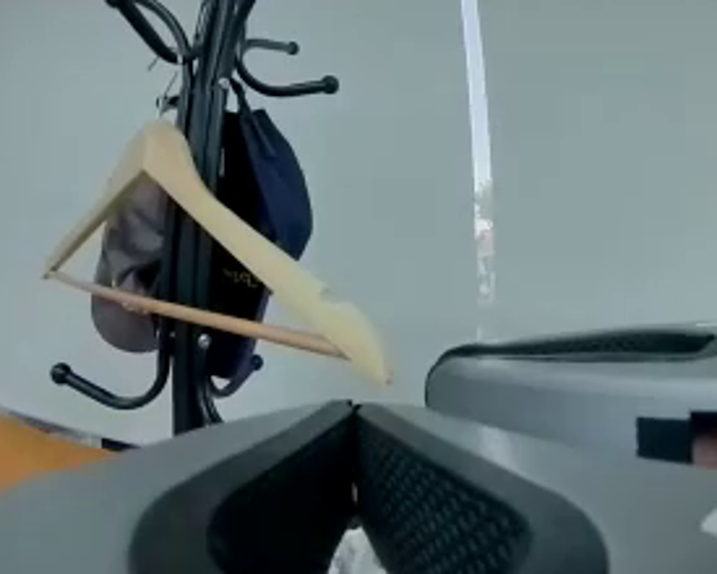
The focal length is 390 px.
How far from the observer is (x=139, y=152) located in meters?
0.292

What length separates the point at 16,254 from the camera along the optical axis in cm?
84.0

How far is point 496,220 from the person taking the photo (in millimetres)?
807

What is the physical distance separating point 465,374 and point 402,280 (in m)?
0.701

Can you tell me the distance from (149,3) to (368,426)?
1.542 ft

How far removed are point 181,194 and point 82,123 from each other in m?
0.882

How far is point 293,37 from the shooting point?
801mm

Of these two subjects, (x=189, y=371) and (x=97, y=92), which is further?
(x=97, y=92)

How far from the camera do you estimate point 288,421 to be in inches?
4.05

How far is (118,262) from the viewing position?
36.7 centimetres

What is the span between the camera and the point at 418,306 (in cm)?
80.9

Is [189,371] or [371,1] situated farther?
[371,1]

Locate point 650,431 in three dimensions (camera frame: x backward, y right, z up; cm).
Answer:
(-7.5, 6.3, -3.4)

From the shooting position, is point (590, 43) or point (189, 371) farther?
point (590, 43)

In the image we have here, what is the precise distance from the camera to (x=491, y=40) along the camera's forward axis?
795 millimetres

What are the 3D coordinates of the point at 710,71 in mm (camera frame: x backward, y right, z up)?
(-789, 1019, 566)

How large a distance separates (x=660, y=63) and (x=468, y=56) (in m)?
0.565
